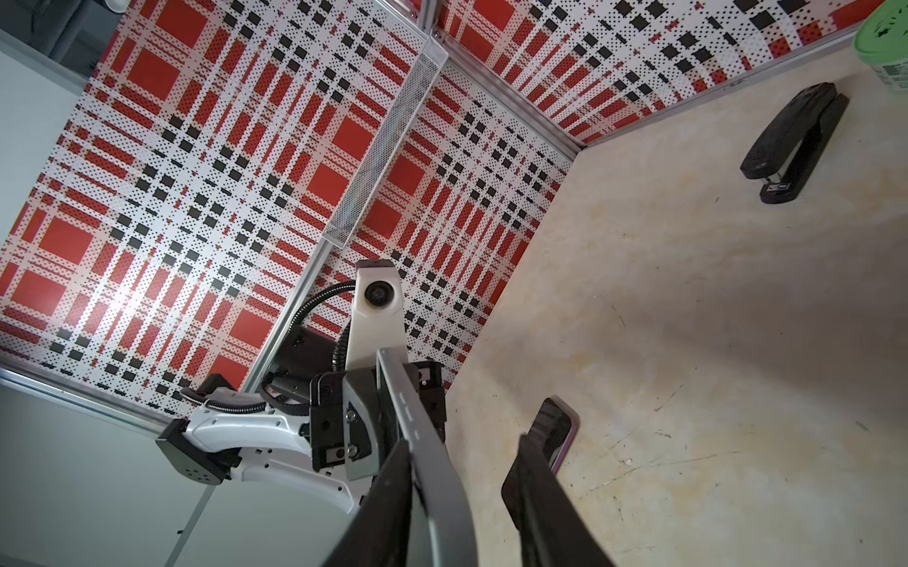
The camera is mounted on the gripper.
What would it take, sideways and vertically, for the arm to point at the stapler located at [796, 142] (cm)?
Lining the jaws up with the stapler located at [796, 142] requires a translation of 31.2 centimetres right and 5.9 centimetres up.

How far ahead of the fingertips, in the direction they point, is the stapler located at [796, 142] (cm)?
The gripper's remaining advance to be level with the stapler located at [796, 142] is 24.7 centimetres.

